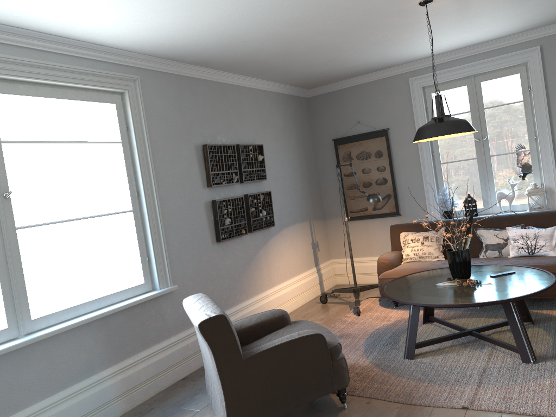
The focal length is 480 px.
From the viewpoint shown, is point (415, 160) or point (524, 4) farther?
point (415, 160)

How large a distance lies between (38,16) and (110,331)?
7.19 feet

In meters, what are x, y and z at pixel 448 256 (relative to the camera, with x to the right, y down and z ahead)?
(1.38, 0.41, 3.88)

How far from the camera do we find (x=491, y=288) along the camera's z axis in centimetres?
357

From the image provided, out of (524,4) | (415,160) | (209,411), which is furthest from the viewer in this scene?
(415,160)

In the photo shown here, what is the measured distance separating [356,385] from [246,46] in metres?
2.93

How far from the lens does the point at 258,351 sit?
2871 mm

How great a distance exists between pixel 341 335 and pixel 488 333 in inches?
49.1

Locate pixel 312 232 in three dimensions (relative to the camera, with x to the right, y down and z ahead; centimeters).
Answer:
(46, 36, 642)

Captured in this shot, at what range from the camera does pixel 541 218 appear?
192 inches

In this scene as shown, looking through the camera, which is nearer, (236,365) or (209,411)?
(236,365)

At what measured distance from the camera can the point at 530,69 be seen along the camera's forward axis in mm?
5296

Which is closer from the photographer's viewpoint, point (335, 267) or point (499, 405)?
point (499, 405)

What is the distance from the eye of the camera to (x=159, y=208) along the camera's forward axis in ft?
13.3

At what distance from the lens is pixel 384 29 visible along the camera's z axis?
14.3 ft

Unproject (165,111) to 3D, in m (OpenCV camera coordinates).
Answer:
(-1.01, -0.84, 4.30)

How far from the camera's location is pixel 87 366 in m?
3.36

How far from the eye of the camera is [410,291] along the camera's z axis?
152 inches

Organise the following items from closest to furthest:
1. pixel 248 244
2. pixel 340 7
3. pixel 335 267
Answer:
pixel 340 7
pixel 248 244
pixel 335 267

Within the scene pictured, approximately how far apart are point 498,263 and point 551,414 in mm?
2127

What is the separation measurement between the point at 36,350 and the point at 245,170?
107 inches

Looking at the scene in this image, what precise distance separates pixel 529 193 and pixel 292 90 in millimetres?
3087

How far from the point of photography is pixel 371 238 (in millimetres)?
6469
